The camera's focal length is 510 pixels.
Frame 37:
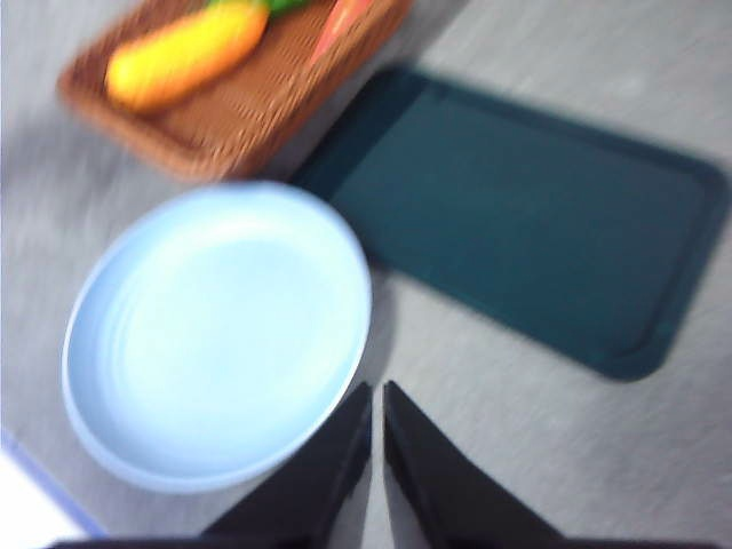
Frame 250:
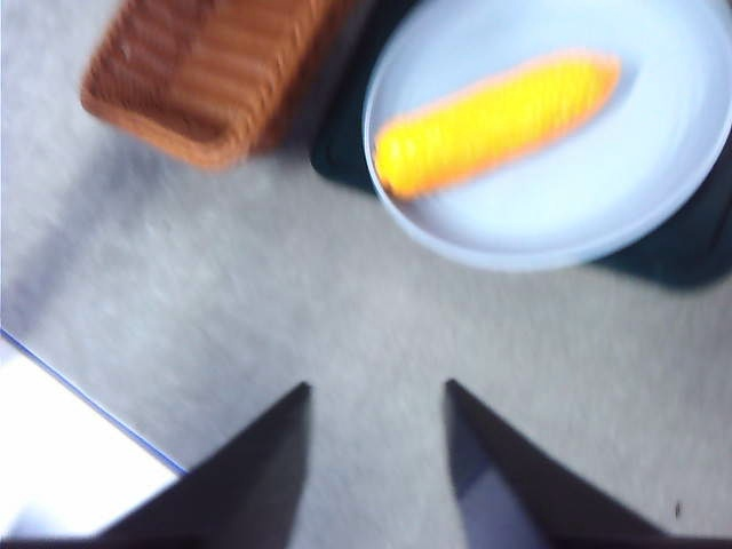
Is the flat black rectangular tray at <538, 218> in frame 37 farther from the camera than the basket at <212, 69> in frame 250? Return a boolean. false
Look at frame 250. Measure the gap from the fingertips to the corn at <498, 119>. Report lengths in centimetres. 20.1 cm
